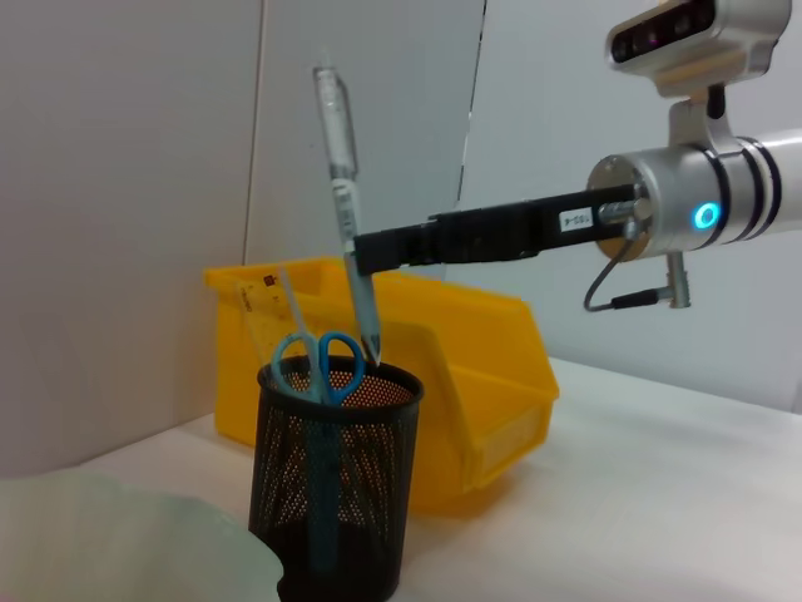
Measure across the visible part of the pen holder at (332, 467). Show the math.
Real span ≈ 7.6 cm
Edge pixels: (253, 477), (408, 487)
Span in pixels = sqrt((408 - 253)^2 + (487 - 477)^2) = 155 px
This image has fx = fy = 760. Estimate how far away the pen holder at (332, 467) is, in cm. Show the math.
Distance from the camera = focal length * real span / span in pixels = 760 * 7.6 / 155 = 37.3 cm
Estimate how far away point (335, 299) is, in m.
0.624
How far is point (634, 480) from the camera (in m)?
0.563
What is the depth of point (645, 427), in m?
0.683
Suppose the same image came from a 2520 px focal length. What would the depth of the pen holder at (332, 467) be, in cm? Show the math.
Distance from the camera = focal length * real span / span in pixels = 2520 * 7.6 / 155 = 123.6 cm
